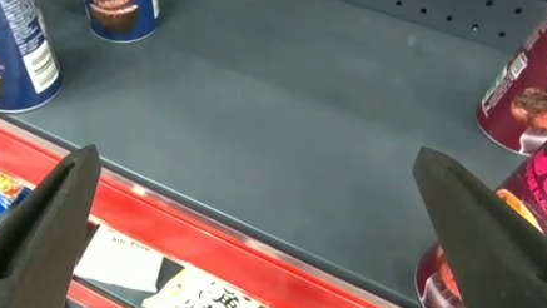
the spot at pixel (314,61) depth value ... 37.4 cm.
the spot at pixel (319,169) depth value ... 29.7 cm.
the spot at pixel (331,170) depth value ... 29.7 cm.
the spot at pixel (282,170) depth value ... 29.1 cm.
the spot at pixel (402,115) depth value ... 34.5 cm.
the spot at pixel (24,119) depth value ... 28.5 cm.
